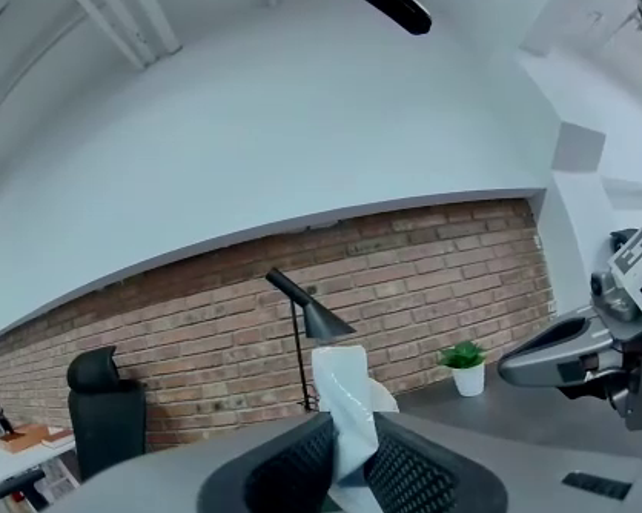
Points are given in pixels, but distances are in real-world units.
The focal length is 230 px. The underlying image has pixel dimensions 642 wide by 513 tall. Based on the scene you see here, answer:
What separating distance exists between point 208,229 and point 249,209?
0.162 m

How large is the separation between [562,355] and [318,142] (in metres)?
0.912

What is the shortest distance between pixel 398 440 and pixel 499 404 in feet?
2.137

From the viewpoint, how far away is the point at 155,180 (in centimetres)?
88.0

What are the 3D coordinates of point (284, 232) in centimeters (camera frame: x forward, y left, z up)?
(91.8, 14.1, 9.4)

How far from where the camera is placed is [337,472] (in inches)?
3.29

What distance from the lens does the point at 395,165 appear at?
2.630 feet

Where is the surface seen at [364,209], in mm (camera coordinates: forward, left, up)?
(810, -151, 168)

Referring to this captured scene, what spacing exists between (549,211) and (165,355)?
178.9 cm

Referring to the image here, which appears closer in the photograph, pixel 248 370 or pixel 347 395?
pixel 347 395

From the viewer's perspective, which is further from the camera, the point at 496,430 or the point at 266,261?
the point at 266,261

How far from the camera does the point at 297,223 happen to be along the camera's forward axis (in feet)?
2.725

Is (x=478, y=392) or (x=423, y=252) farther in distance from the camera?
(x=423, y=252)

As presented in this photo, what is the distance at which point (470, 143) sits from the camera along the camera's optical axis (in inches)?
32.13

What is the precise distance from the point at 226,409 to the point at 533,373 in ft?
3.198

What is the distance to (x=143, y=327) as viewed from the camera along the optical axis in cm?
87.5

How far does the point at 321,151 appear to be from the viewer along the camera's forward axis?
83.6 centimetres

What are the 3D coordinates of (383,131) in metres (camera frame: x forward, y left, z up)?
(0.845, -0.225, 0.492)

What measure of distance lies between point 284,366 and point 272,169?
0.711 m

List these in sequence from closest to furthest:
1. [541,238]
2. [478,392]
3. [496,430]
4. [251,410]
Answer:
1. [496,430]
2. [478,392]
3. [251,410]
4. [541,238]

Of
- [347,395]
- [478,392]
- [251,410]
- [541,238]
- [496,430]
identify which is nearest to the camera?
[347,395]

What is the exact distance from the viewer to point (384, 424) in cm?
7.7

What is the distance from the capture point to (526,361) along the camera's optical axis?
5.48 inches
